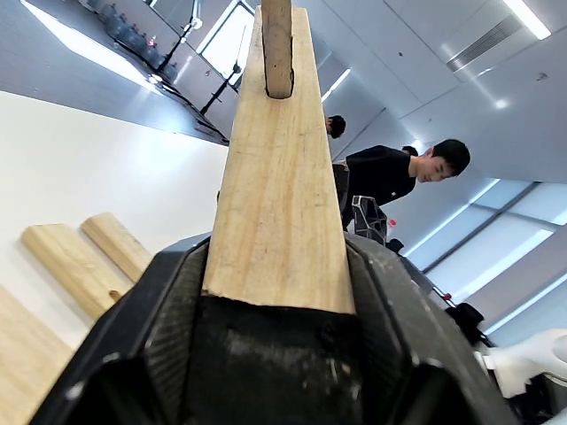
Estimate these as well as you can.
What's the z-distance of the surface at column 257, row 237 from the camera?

84 mm from the camera.

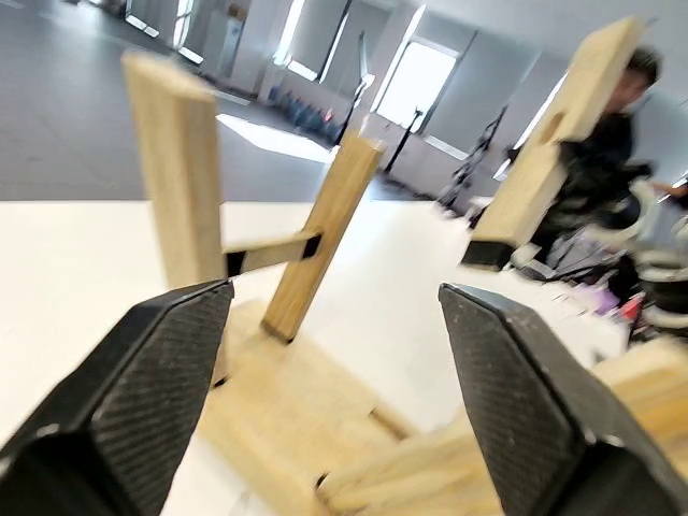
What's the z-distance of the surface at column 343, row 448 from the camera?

259 mm from the camera.

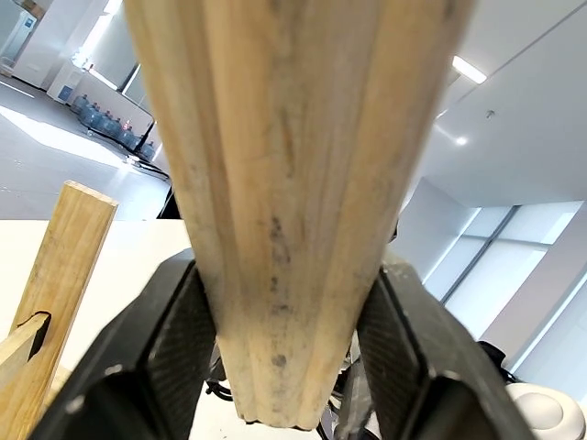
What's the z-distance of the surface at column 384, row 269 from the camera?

71 mm from the camera.

